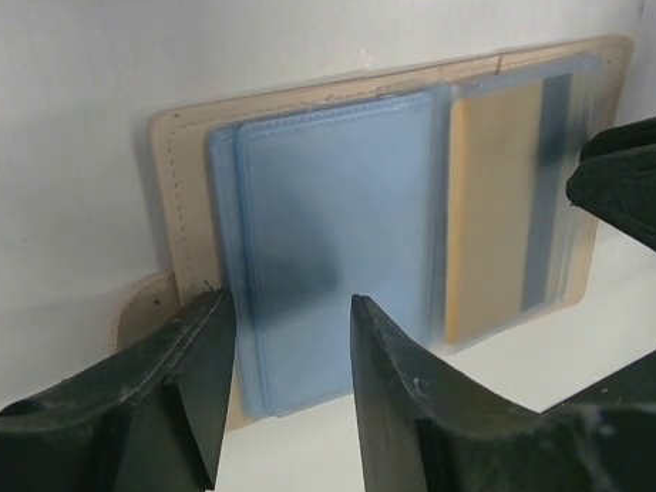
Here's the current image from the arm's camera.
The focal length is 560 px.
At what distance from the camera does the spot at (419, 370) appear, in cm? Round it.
9cm.
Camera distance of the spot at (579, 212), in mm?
211mm.
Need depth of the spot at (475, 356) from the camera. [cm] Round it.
23cm.
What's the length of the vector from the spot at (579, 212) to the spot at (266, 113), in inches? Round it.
5in.
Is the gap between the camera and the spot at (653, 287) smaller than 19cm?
No.
